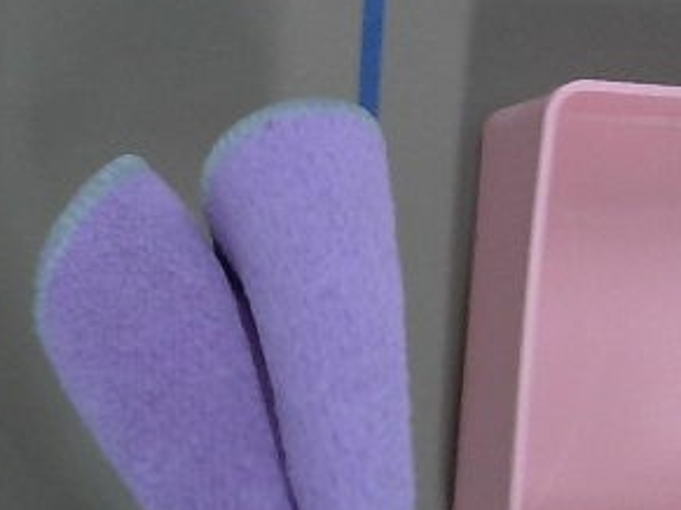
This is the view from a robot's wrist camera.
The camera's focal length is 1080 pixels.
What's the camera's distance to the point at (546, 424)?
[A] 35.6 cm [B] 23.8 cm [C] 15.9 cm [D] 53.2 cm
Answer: [D]
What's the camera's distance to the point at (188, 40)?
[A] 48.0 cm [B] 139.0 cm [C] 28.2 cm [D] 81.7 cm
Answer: [A]
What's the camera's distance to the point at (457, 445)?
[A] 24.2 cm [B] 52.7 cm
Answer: [B]
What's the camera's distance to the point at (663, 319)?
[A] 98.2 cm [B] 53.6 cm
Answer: [B]
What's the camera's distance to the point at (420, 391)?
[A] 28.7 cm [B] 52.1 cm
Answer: [B]
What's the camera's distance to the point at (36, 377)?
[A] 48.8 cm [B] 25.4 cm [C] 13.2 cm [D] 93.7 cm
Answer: [A]
